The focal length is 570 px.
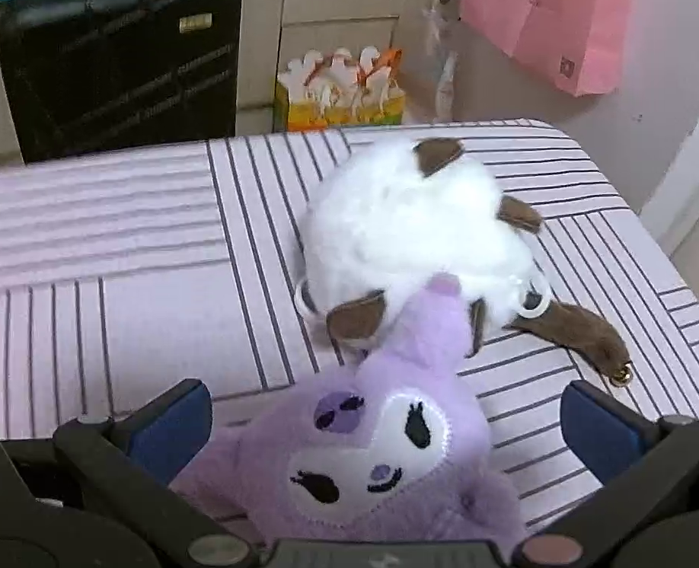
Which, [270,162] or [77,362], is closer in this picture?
[77,362]

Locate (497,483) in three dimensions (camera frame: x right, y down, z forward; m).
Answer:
(0.043, 0.059, 0.156)

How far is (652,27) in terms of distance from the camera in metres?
0.629

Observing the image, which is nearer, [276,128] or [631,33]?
[631,33]

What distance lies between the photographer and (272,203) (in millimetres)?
256

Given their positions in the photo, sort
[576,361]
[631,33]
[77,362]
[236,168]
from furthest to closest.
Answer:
[631,33] > [236,168] > [576,361] > [77,362]

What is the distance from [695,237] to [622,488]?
2.970 ft

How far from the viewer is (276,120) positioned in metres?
1.147

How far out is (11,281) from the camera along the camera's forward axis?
20.7 centimetres

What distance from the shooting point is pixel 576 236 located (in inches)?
10.99

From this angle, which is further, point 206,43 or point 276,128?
point 276,128

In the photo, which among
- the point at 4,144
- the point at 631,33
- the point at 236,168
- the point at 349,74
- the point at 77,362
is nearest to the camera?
the point at 77,362

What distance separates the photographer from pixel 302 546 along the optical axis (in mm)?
62

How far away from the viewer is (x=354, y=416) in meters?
0.158

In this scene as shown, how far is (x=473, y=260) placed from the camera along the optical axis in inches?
6.97

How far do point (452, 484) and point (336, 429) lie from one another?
0.119 ft

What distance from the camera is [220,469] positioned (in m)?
0.163

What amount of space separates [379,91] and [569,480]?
0.986 metres

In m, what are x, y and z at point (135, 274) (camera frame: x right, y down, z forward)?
(-0.087, -0.003, 0.221)

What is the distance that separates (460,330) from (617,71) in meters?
0.711

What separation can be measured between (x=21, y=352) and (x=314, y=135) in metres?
0.181

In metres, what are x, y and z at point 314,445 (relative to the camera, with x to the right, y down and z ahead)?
(-0.010, 0.045, 0.155)

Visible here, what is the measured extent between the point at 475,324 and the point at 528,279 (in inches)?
1.19
